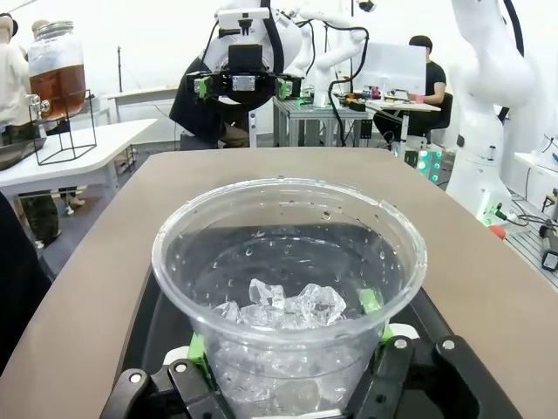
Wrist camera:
**what is distance of the cup near <287, 280> to the camera
(a) 25.9 cm
(b) 8.9 cm
(c) 15.2 cm
(d) 44.3 cm**
(c)

**what is distance of the surface at <176, 364> to the camera
(a) 1.3 cm
(b) 2.5 cm
(c) 5.1 cm
(d) 10.3 cm**
(d)

**what is distance of the surface at <456, 333> to the camera
(a) 49.0 cm
(b) 12.9 cm
(c) 25.1 cm**
(c)

